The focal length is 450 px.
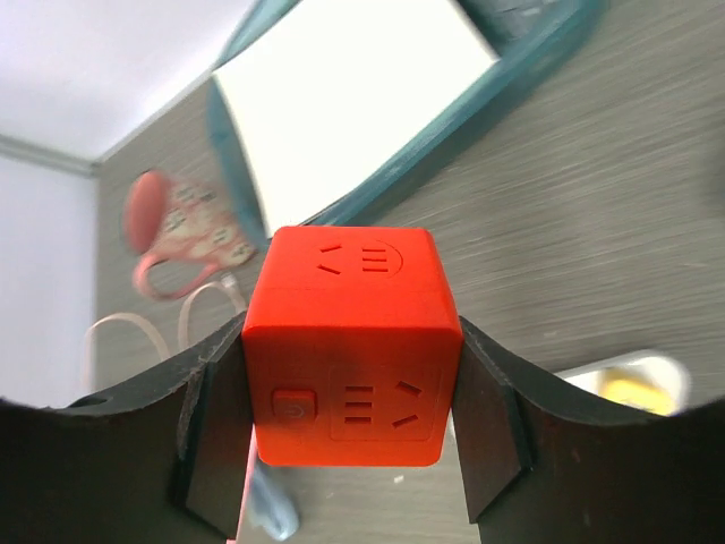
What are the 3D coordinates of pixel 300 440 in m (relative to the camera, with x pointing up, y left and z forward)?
(-0.050, 0.019, 0.130)

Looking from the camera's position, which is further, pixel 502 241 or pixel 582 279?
pixel 502 241

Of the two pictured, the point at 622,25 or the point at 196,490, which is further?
the point at 622,25

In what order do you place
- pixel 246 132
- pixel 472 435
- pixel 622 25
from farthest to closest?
1. pixel 246 132
2. pixel 622 25
3. pixel 472 435

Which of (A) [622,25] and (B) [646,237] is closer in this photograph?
(B) [646,237]

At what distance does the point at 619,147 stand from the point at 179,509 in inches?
12.70

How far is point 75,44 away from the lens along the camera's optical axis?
1.820 ft

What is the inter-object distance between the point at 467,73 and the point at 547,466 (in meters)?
0.29

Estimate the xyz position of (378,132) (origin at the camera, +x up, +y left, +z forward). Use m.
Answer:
(0.103, -0.011, 0.327)

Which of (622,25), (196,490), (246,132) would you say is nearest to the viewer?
(196,490)

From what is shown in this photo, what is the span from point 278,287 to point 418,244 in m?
0.05

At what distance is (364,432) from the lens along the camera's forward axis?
0.13 meters

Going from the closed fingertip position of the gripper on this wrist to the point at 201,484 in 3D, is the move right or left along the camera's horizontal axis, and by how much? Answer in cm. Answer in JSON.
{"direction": "left", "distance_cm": 3.0}

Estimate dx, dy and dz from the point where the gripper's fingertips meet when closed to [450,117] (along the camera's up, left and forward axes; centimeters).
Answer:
(11.6, -5.8, 13.3)

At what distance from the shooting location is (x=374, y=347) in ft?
0.38

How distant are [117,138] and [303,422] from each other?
811mm

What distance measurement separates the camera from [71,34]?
1.767 ft

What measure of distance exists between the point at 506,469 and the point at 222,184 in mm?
532

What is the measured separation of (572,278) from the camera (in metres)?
0.30

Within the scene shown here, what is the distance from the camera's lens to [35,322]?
2.370 ft

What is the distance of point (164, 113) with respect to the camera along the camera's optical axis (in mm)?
674

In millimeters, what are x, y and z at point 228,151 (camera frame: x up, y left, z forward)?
(116, 131, 427)

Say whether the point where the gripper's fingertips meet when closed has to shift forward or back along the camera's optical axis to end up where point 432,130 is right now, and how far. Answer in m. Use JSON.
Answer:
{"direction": "forward", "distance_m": 0.138}

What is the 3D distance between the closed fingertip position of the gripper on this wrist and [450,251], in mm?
227

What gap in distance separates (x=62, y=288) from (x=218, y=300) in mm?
412

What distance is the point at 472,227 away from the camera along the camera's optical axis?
35.2cm

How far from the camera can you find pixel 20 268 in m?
0.72
